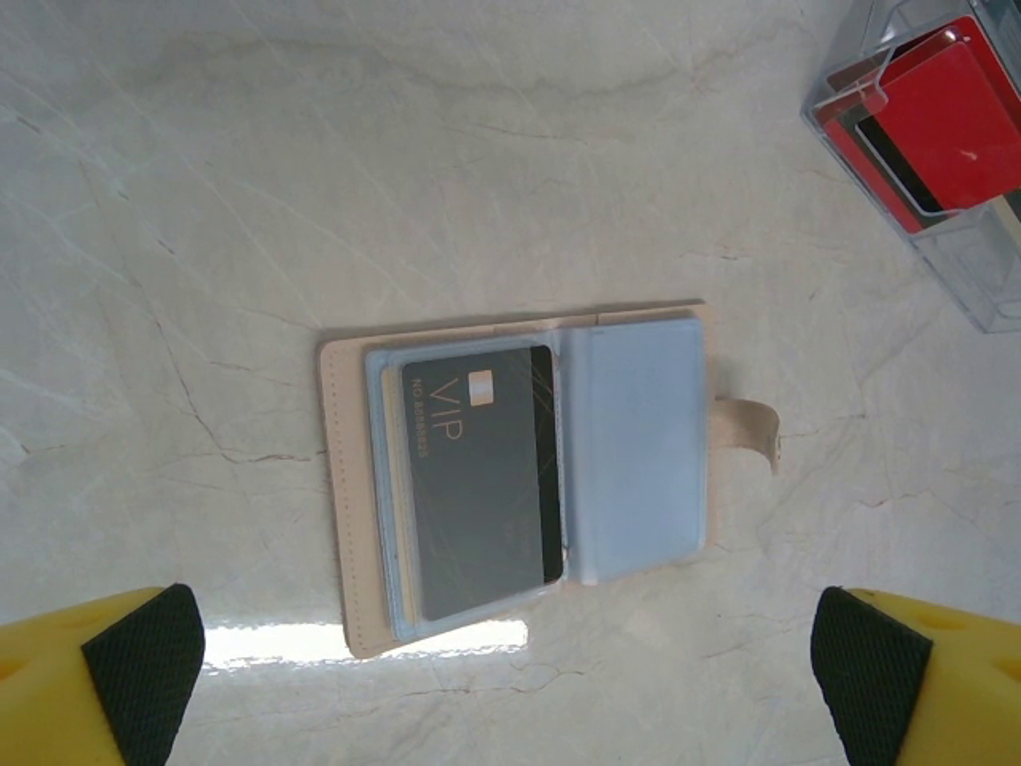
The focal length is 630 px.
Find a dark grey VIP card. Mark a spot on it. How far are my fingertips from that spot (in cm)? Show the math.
Where the fingertips would meet: pixel (506, 622), depth ≈ 9.3 cm
Dark grey VIP card: pixel (476, 410), depth ≈ 20.4 cm
Forward = object depth - fingertip depth = 20.4 - 9.3 = 11.1 cm
Right of the fingertips ≈ -0.9 cm
Down from the fingertips ≈ -2.7 cm
Distance = √(forward² + right² + down²) = √(11.1² + (-0.9)² + (-2.7)²) = 11.5 cm
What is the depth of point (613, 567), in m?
0.239
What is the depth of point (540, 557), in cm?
22.3
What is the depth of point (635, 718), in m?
0.269
